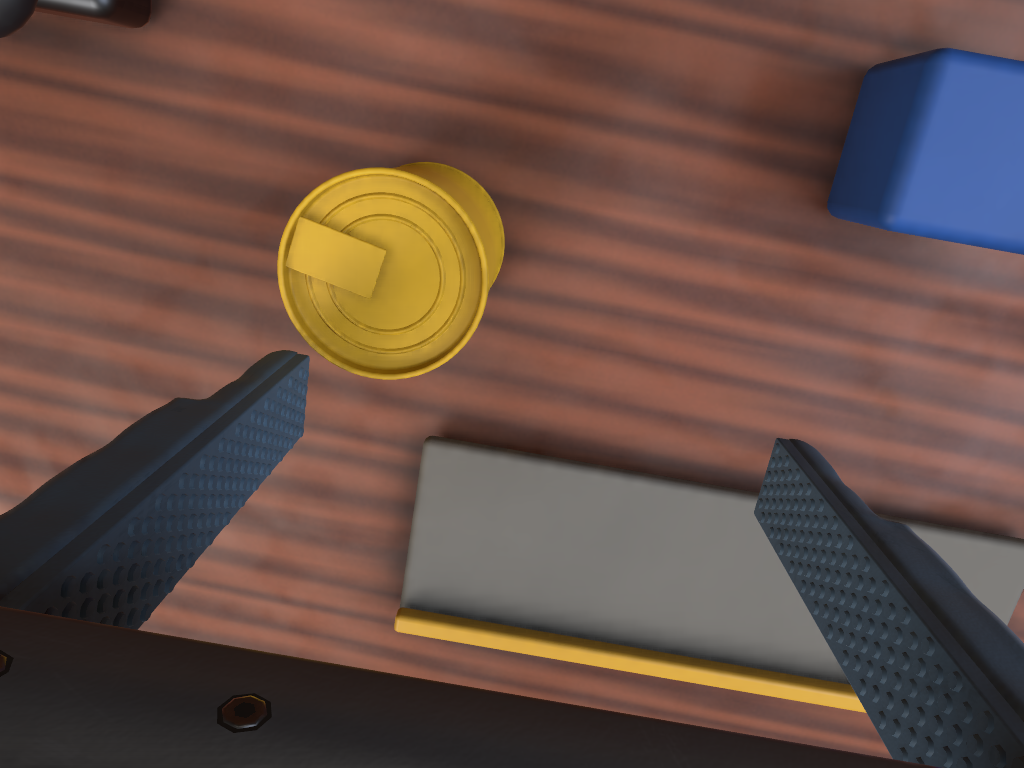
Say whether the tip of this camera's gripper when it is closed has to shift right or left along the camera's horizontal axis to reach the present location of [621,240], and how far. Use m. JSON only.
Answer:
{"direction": "right", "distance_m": 0.033}

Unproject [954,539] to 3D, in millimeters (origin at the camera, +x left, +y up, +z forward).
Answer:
(-169, -59, 284)

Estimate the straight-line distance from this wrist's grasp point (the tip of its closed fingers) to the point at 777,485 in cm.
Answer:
6.5

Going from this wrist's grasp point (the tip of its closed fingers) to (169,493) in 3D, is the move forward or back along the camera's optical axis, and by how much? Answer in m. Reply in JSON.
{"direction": "back", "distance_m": 0.080}

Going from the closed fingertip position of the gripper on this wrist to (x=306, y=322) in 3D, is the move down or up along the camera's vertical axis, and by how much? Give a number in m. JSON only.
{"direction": "up", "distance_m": 0.031}

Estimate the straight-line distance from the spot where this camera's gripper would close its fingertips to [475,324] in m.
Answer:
0.036

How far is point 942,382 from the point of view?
0.278m

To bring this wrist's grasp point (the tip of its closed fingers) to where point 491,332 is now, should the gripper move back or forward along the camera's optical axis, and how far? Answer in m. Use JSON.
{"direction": "forward", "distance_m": 0.072}

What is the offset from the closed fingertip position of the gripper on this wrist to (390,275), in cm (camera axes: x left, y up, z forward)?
(3.9, 4.3, -1.0)

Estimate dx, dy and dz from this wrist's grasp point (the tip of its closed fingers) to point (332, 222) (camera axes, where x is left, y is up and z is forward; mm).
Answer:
(54, 56, -13)

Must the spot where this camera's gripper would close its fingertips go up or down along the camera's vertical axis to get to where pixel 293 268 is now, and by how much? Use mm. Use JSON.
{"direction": "up", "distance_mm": 45}

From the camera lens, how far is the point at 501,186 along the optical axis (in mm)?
263

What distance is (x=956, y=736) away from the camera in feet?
0.363

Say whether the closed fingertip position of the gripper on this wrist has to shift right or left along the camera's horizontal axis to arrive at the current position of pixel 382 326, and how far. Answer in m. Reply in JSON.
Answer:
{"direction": "left", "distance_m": 0.042}

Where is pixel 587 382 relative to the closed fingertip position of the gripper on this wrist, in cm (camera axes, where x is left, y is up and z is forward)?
(-2.2, 1.5, 7.6)

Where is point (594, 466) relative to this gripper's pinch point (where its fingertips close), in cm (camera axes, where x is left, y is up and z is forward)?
(-2.5, -1.7, 7.7)

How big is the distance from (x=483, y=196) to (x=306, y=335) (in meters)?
0.086

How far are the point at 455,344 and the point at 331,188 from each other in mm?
51

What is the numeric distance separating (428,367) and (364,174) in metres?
0.052

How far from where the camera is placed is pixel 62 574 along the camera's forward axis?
0.099 metres
